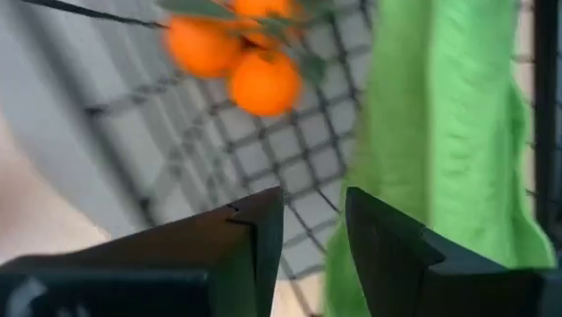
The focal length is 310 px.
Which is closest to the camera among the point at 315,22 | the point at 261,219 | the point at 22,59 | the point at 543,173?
the point at 261,219

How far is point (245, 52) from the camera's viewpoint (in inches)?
7.13

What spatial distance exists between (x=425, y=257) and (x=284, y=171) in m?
0.168

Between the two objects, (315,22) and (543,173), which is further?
(543,173)

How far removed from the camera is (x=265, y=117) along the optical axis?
216 millimetres

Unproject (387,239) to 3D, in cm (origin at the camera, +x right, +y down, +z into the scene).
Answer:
(2.6, 2.0, 7.6)

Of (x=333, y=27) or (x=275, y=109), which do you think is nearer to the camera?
(x=275, y=109)

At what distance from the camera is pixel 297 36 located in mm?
206

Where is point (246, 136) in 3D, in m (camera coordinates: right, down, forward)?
(-0.023, -0.015, 0.215)

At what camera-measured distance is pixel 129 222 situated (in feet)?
0.677

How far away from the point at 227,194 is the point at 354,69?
0.129 m

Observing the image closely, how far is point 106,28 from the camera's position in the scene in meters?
0.176

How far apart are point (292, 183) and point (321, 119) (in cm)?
5.3

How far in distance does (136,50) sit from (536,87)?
0.344 m

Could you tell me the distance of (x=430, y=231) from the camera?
0.246 ft

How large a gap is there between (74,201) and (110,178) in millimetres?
26

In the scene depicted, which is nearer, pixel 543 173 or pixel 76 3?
pixel 76 3

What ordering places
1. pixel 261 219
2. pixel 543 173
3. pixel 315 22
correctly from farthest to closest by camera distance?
pixel 543 173
pixel 315 22
pixel 261 219

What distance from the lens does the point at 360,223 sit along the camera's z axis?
9.2 cm

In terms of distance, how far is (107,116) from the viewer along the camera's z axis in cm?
18.7

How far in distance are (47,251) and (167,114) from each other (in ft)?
0.381

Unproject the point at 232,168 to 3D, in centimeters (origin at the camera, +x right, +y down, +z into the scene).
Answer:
(-3.4, 0.7, 21.8)

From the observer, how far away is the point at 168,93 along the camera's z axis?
0.194 m
